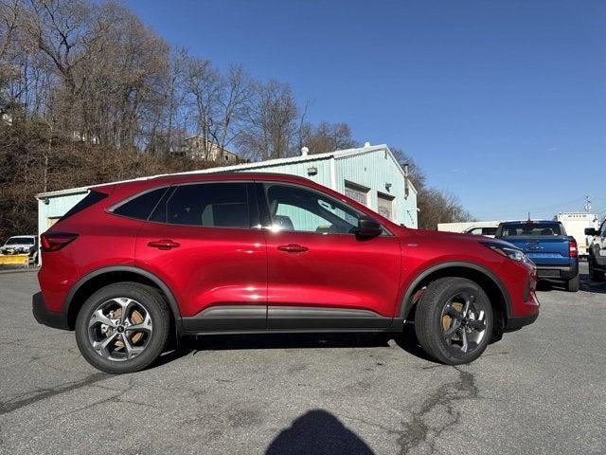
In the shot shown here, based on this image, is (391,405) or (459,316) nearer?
(391,405)

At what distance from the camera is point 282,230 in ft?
14.5

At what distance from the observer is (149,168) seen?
3412 cm

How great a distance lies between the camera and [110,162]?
3312 cm

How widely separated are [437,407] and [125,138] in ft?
128

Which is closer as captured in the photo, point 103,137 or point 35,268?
point 35,268

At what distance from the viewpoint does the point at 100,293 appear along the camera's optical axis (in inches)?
171

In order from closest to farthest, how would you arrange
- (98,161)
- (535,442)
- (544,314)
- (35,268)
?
(535,442)
(544,314)
(35,268)
(98,161)

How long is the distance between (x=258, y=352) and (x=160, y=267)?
1.50 meters

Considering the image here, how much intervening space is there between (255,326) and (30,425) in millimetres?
1846

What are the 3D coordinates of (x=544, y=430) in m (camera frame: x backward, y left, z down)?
(-3.16, -1.63, 1.37)

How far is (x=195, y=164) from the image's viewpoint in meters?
40.3

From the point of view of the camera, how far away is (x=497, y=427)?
320 cm

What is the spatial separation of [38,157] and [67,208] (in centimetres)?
878

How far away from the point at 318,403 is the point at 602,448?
1883 millimetres

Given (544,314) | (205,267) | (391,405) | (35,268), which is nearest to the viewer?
(391,405)

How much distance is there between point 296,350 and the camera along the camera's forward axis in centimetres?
515

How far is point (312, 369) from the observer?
447 cm

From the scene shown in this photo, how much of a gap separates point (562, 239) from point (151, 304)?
9.16m

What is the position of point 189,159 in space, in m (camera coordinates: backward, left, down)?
(-40.84, 9.82, -5.88)

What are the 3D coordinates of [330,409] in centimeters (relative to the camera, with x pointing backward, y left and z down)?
(-353, -21, 136)

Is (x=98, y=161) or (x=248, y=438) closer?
(x=248, y=438)

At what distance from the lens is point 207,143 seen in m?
44.7
